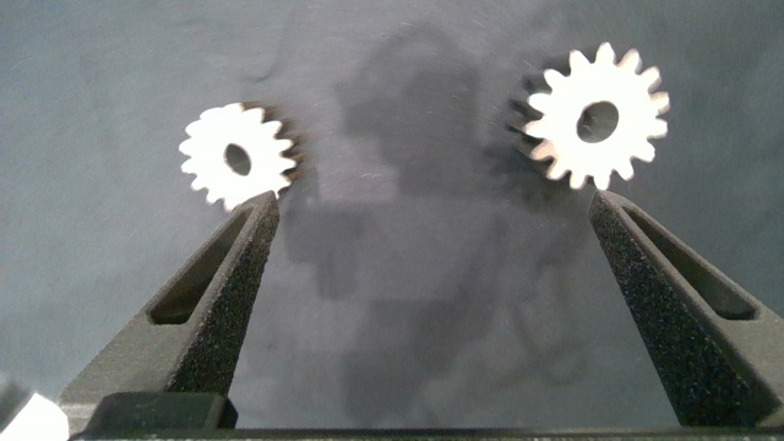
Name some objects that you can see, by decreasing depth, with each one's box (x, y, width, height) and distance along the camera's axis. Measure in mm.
- white plastic gear: [179, 103, 117, 109]; 150 mm
- white plastic gear: [523, 43, 146, 147]; 138 mm

